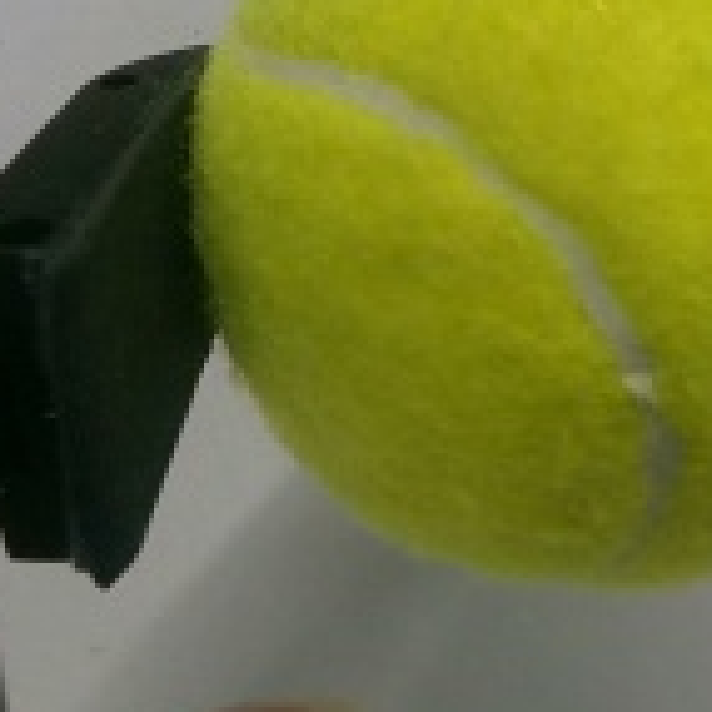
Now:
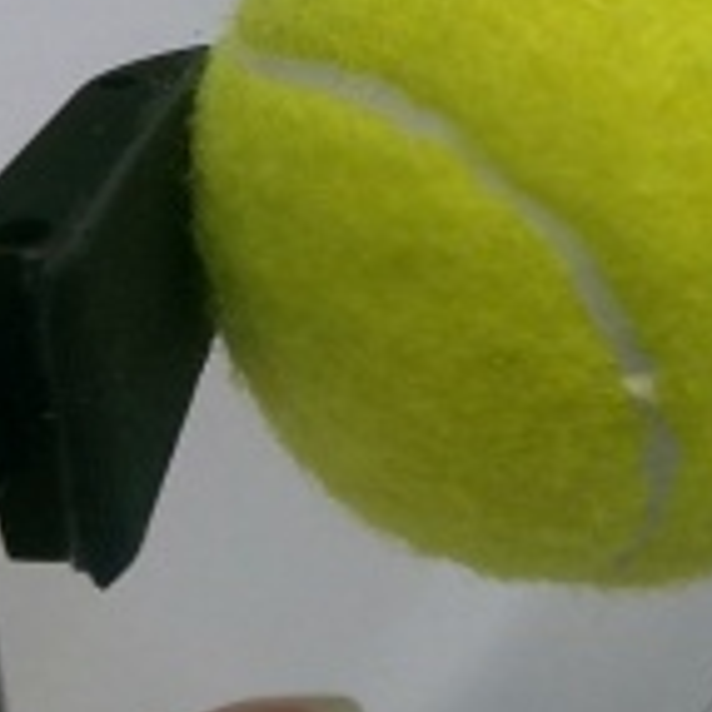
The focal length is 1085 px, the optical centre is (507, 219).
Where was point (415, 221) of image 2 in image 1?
moved
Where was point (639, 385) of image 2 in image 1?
moved
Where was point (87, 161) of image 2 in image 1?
on the gripper
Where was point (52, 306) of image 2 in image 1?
on the gripper
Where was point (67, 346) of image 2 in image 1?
on the gripper
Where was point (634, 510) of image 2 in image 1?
moved
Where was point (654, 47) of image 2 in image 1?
moved
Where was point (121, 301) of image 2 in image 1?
on the gripper
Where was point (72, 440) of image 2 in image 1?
on the gripper
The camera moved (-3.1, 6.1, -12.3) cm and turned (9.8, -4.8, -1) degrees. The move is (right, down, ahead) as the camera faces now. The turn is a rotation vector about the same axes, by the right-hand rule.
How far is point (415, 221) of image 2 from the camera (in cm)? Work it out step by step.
Same point in image 1: it moved, so can't triangulate
Depth ≈ 7.8 cm
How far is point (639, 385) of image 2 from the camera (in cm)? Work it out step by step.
Same point in image 1: it moved, so can't triangulate
Depth ≈ 7.9 cm
